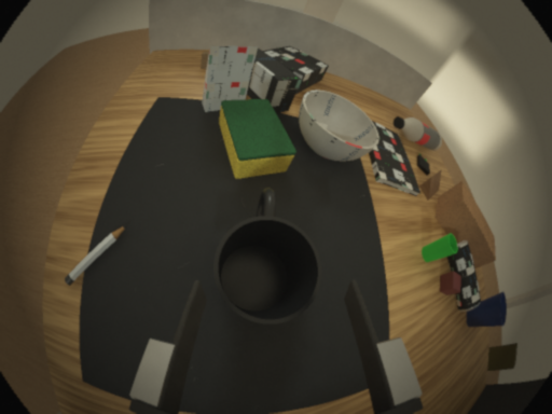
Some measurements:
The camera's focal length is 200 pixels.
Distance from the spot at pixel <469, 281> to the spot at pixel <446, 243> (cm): 12.4 cm
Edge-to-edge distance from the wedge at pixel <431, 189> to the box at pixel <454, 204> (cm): 1.1 cm
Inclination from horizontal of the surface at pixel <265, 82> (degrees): 90 degrees
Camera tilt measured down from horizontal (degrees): 59 degrees
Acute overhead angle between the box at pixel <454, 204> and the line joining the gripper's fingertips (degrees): 43 degrees
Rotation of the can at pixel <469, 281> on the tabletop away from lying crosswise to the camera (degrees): 80 degrees
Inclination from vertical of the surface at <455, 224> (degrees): 0 degrees
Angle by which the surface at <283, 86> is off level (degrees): 89 degrees
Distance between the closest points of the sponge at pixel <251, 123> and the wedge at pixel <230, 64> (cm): 3.0 cm
